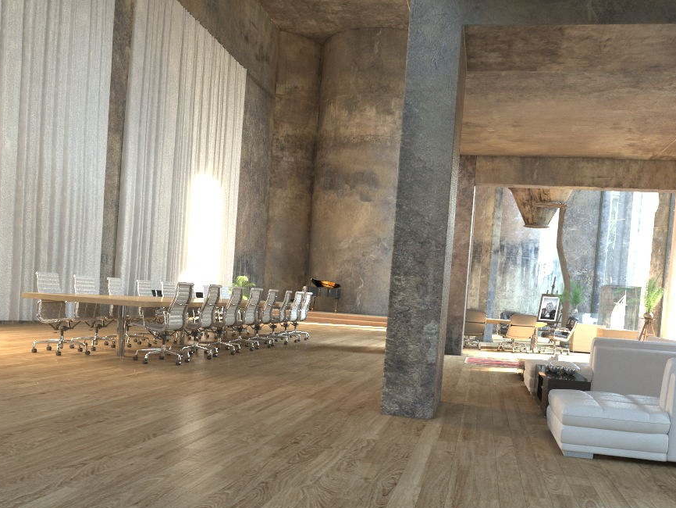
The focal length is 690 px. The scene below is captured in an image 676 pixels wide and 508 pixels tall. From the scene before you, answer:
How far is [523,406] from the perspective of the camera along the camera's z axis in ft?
22.2

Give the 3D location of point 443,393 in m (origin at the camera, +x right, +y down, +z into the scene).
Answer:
(1.16, 1.52, 7.38)

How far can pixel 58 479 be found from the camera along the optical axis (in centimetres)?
321

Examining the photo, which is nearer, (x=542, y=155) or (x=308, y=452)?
(x=308, y=452)

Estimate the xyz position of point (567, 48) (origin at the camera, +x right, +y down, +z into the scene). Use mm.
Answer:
(1994, -1767, 6202)

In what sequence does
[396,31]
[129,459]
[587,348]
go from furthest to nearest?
1. [396,31]
2. [587,348]
3. [129,459]

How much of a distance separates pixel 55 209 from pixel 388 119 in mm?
16122

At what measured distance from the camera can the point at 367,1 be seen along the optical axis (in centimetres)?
2567

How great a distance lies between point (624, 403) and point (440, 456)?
4.70ft

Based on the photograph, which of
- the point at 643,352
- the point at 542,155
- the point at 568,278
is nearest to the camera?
the point at 643,352

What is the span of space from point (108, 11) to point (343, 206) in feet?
43.6

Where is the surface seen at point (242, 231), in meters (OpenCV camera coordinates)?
(-3.54, -0.80, 25.68)

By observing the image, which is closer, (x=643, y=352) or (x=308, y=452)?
(x=308, y=452)

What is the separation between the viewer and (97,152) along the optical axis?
1585cm

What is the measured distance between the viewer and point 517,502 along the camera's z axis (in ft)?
11.0

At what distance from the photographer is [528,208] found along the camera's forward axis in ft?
72.0

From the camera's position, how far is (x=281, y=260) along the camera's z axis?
2870cm

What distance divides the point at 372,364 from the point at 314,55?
2213 centimetres

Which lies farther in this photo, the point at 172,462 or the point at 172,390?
the point at 172,390

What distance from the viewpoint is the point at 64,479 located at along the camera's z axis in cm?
322

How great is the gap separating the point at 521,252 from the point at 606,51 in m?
20.6

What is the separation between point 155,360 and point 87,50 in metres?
9.30

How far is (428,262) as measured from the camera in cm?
578
